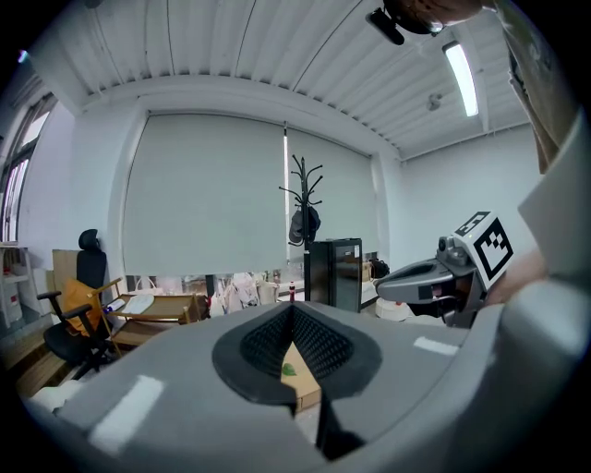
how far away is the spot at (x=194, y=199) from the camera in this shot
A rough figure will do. Around 118 centimetres.
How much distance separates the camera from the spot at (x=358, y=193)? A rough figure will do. Around 215 centimetres.
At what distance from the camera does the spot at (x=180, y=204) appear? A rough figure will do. Around 113 centimetres.
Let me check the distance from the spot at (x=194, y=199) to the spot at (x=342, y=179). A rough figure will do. Around 197 centimetres.
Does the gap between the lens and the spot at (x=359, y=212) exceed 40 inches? Yes.
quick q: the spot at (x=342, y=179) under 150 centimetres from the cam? No.
